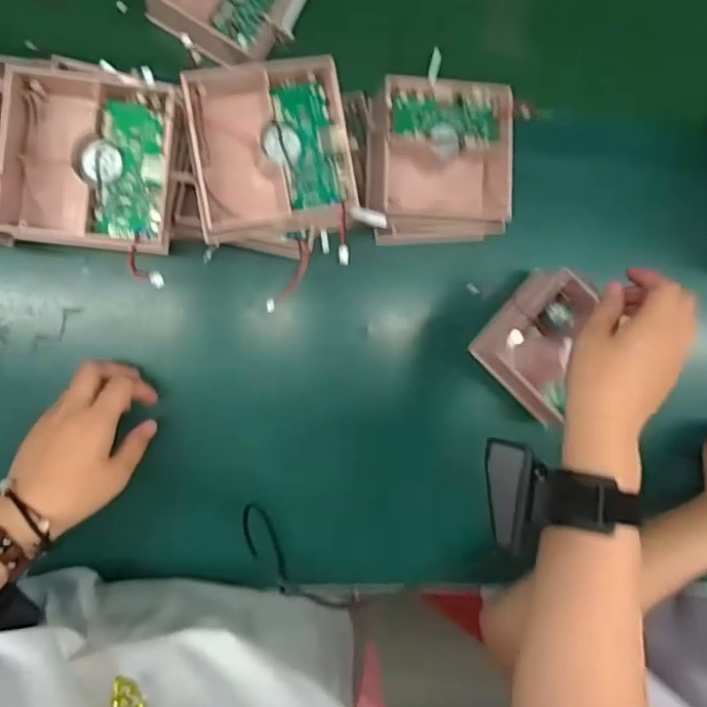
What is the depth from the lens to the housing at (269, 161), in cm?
43.5
